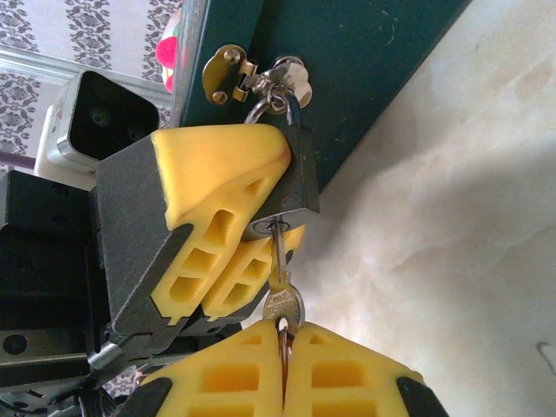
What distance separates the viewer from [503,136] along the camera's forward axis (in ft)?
0.30

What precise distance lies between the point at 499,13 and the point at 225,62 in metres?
0.08

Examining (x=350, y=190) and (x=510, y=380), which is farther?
(x=350, y=190)

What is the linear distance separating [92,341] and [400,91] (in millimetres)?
139

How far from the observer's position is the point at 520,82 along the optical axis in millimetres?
89

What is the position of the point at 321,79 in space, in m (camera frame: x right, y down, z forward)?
(0.015, -0.046, 0.118)

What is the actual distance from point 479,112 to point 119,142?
148mm

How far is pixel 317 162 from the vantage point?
0.514 ft

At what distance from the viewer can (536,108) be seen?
0.278 feet

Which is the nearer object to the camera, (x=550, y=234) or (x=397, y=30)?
(x=550, y=234)

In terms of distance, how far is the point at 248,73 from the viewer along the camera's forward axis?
107 millimetres

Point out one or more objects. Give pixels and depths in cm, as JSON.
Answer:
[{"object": "small dark padlock", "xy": [300, 178], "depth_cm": 9.8}, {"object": "brass hasp", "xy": [223, 73], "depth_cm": 10.5}, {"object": "key", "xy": [281, 280], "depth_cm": 9.7}]

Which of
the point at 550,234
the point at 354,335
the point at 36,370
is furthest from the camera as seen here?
the point at 354,335

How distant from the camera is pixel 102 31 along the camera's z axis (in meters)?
0.64

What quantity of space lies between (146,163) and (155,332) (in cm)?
5.2

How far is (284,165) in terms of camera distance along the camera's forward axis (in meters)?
0.10

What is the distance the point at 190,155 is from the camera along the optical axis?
9.3 cm

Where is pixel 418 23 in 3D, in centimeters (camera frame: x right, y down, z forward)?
(4.4, -5.9, 10.7)
